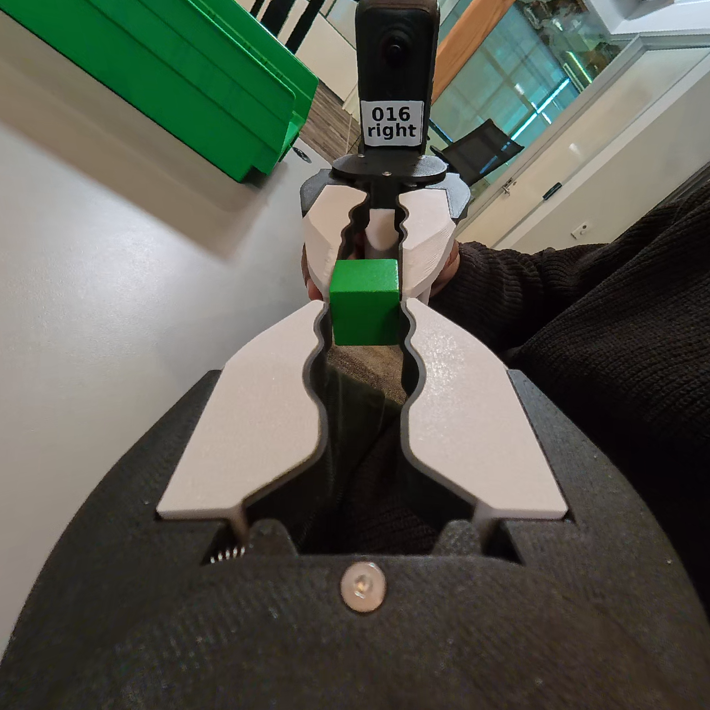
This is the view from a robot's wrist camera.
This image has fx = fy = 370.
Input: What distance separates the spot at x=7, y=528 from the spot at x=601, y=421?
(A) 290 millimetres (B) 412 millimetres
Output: (A)
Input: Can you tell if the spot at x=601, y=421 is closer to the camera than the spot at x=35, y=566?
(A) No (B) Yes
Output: (A)
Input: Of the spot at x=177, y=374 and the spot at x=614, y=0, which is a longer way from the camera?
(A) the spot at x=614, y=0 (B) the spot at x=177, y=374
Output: (A)
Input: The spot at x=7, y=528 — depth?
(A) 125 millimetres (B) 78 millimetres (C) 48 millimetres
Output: (A)
